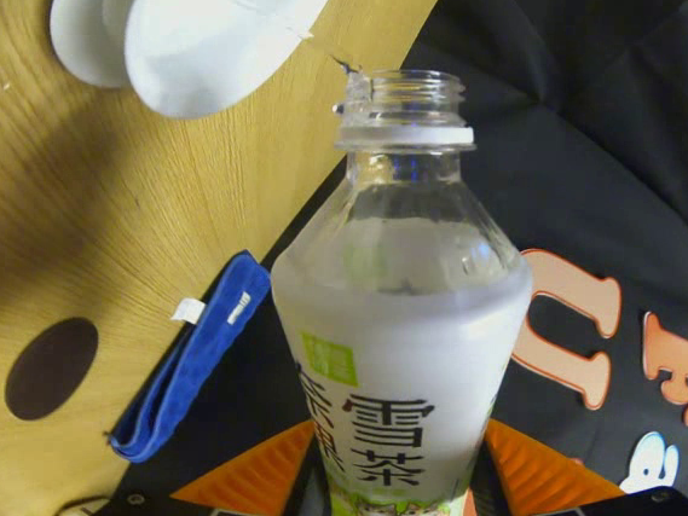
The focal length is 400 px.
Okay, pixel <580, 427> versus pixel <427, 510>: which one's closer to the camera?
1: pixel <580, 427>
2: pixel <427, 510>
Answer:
2
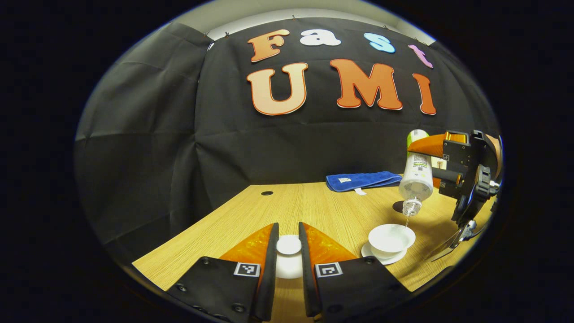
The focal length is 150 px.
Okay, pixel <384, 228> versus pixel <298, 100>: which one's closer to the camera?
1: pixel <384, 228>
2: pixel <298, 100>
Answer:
1
